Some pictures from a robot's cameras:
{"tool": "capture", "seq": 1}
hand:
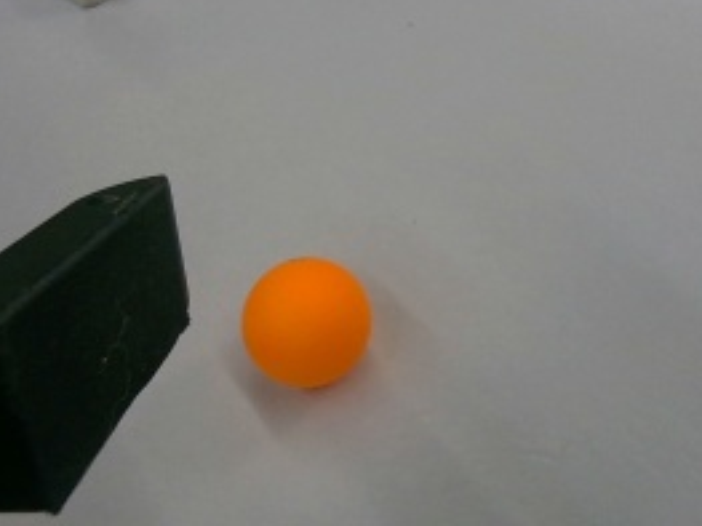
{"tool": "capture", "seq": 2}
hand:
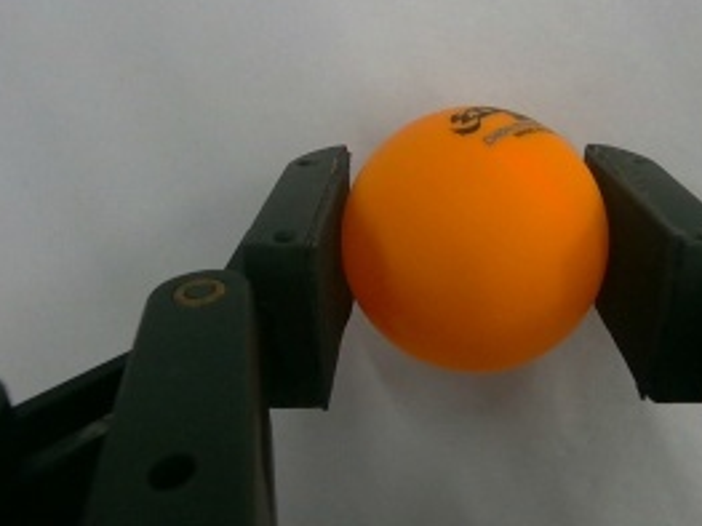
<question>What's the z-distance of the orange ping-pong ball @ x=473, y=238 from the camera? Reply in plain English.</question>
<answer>0.080 metres.</answer>
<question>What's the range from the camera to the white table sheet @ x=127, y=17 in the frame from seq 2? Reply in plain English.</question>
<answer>Roughly 0.113 metres.</answer>
